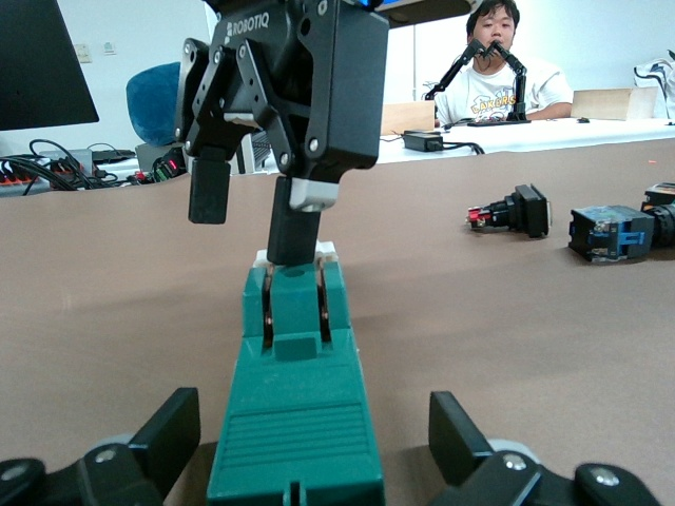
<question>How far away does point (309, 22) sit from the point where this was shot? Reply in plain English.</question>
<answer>Approximately 160 millimeters.</answer>
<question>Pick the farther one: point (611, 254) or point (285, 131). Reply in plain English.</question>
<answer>Point (611, 254) is more distant.</answer>
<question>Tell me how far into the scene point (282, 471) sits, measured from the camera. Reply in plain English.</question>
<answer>I'd say 103 millimeters.</answer>
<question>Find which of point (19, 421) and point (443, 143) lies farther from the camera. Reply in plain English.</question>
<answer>point (443, 143)</answer>
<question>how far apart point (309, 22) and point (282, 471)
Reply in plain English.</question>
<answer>They're about 157 millimeters apart.</answer>
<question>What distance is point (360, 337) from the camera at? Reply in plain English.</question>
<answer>212 millimeters or so.</answer>
